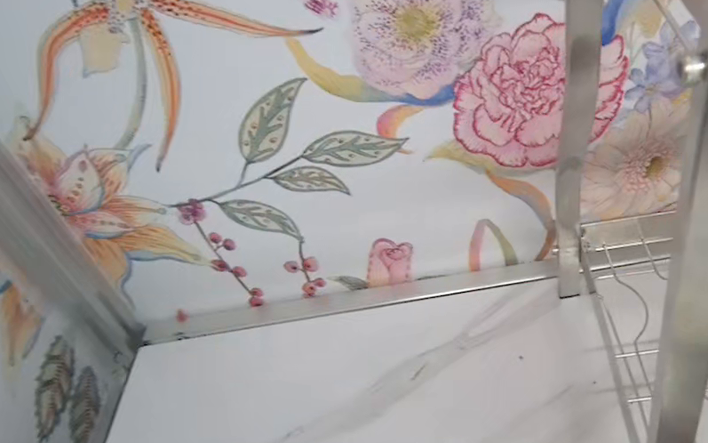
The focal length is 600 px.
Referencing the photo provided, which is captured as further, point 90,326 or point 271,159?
point 90,326

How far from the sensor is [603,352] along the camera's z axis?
485 mm

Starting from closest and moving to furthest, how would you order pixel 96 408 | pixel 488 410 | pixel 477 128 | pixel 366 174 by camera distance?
pixel 488 410 → pixel 477 128 → pixel 366 174 → pixel 96 408

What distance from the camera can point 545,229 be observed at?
1.952 ft

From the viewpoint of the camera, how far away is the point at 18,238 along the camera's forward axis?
607 mm

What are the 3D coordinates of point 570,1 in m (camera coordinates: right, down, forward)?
(0.123, -0.116, 0.333)

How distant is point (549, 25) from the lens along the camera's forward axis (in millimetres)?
490

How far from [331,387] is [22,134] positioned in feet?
1.000

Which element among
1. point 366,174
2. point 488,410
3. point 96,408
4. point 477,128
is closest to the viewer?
point 488,410

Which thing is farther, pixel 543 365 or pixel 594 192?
pixel 594 192

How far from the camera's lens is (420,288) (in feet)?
2.054

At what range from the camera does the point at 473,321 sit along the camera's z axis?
0.555 m

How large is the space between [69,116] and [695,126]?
20.40 inches

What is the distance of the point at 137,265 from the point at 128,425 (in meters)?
0.148

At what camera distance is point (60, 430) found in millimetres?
620

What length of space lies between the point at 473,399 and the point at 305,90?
0.277 meters

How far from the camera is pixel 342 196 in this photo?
1.959ft

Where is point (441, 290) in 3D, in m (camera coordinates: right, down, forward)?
(0.093, 0.067, 0.617)

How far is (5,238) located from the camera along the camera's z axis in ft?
1.984

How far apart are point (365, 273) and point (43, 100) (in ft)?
0.942

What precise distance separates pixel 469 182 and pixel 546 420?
0.225 meters

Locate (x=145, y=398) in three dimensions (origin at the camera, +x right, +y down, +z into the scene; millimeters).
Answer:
(-176, 153, 600)

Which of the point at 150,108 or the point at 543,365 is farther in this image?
the point at 150,108
